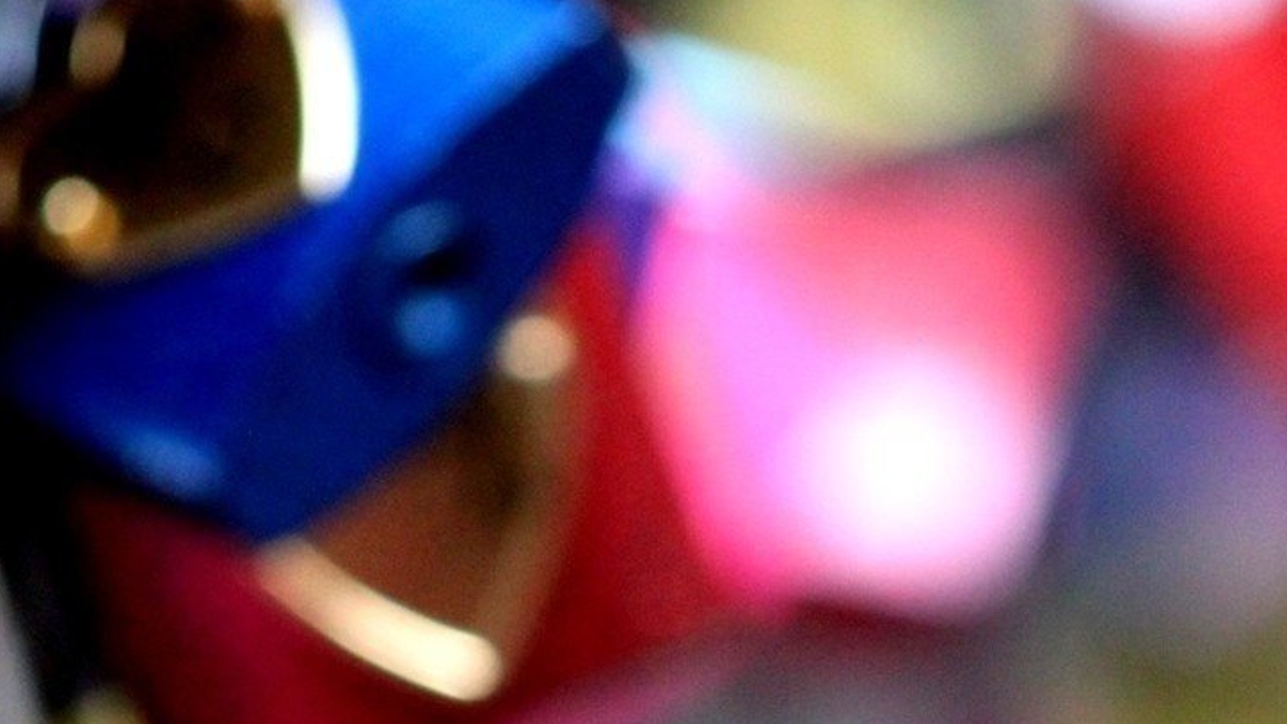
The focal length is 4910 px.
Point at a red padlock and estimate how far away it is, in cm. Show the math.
Location: (420, 579)
Endpoints: (148, 714), (660, 461)
Apparent span = sqrt((660 - 148)^2 + (714 - 461)^2) = 571 px
Real span ≈ 3.2 cm
Distance from the camera = focal length * real span / apparent span = 4910 * 3.2 / 571 = 27.5 cm
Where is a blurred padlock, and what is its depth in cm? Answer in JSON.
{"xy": [281, 182], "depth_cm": 24.6}
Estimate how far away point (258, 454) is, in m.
0.245
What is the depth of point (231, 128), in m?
0.250
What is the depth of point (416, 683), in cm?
27.1
